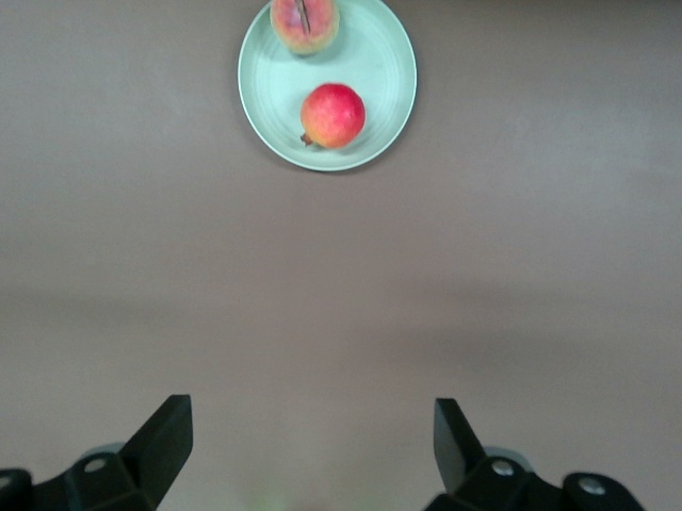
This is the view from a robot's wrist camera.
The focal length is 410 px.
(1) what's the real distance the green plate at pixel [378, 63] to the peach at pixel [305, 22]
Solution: 12.0 centimetres
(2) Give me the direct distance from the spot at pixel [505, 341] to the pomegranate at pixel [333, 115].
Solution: 41.3 centimetres
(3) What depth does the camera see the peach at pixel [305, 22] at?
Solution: 46.6 centimetres
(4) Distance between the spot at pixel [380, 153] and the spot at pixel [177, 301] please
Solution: 35.9 centimetres
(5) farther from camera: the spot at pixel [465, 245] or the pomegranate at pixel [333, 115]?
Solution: The spot at pixel [465, 245]
